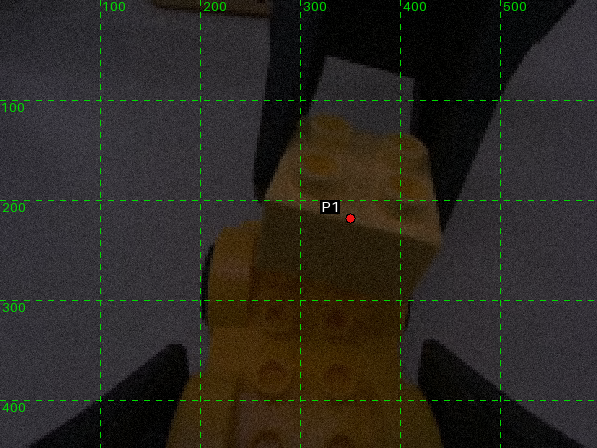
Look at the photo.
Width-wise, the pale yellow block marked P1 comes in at thirty-three millimetres.
